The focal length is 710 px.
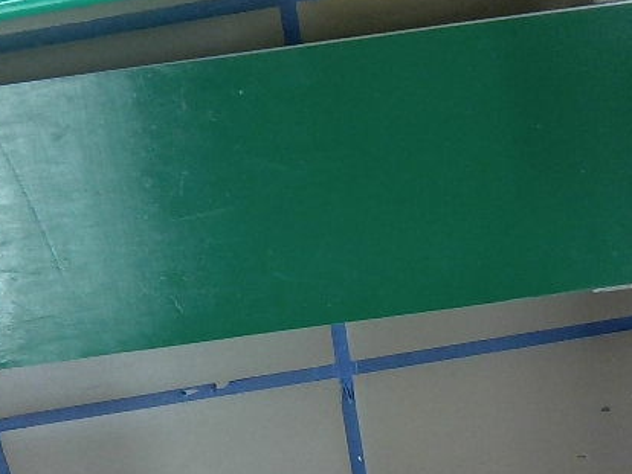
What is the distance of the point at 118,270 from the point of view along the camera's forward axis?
0.39m

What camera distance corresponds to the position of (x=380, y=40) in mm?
363

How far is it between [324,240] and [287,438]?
17.5 centimetres

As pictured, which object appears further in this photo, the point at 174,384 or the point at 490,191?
the point at 174,384

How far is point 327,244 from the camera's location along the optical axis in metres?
0.39

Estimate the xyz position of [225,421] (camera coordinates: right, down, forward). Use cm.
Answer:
(-6.3, 12.7, 48.4)

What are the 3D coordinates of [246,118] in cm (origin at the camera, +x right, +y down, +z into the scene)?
(-3.6, -6.1, 37.0)

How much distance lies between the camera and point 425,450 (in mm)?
493

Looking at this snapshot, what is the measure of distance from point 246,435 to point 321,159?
0.709 ft

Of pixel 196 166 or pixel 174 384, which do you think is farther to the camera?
pixel 174 384

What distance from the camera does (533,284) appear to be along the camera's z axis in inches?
15.41

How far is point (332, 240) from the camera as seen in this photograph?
1.261 ft

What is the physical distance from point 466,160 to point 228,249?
5.32 inches

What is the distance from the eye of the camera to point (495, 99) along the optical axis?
1.218 ft

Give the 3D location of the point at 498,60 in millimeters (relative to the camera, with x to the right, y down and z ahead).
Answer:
(93, -90, 367)

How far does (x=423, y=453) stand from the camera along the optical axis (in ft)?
1.62

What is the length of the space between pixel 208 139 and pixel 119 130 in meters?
0.04

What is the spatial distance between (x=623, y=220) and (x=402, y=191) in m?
0.12

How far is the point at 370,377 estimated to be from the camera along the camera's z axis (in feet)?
1.57

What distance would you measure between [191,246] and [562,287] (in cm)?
20.5
